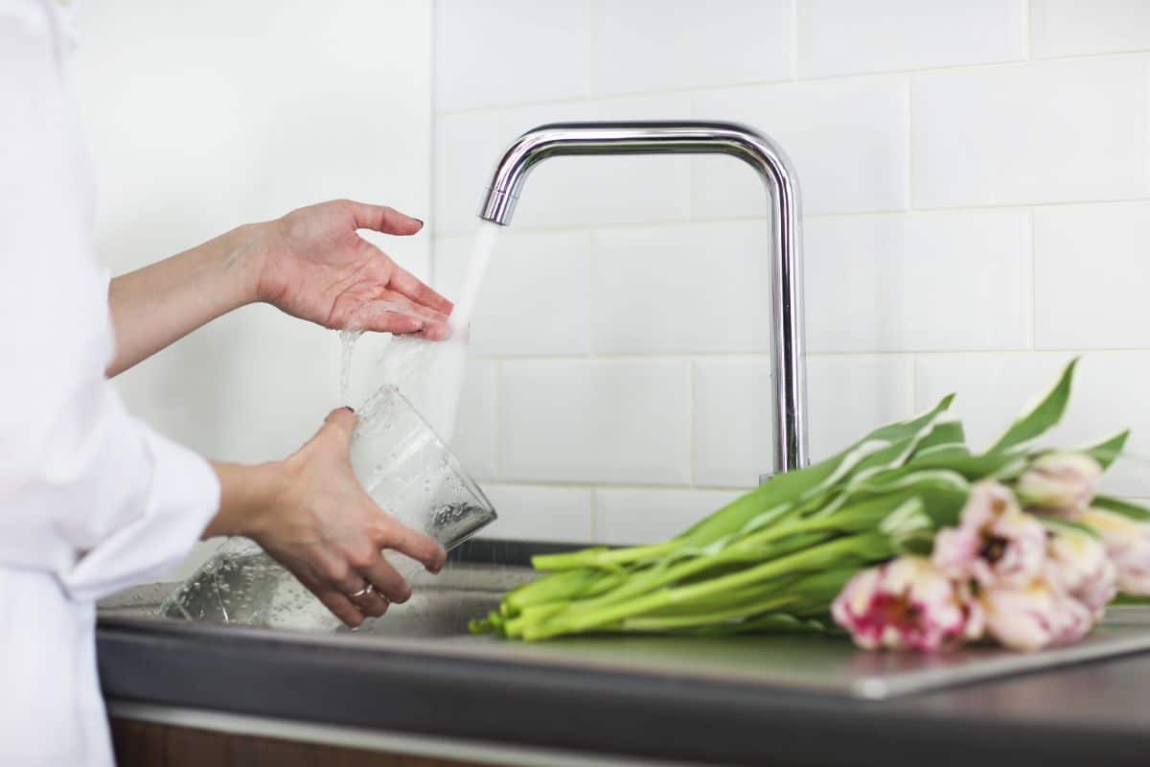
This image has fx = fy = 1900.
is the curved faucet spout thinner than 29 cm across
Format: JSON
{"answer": true}
